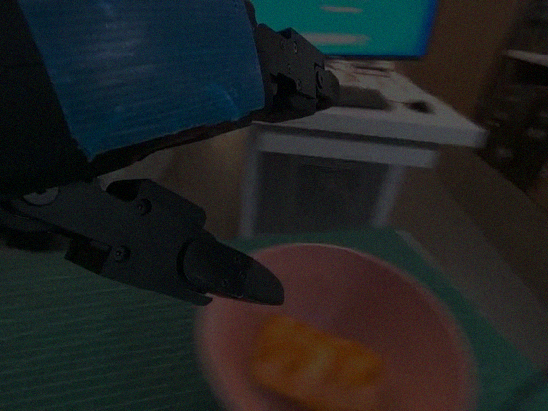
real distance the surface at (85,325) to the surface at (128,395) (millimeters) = 90
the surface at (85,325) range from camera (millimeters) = 328
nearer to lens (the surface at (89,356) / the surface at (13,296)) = surface at (89,356)
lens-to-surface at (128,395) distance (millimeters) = 280
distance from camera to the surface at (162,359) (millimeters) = 312
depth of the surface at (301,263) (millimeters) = 329
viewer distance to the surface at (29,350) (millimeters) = 300
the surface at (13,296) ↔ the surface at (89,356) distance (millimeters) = 122
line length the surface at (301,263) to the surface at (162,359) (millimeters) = 159
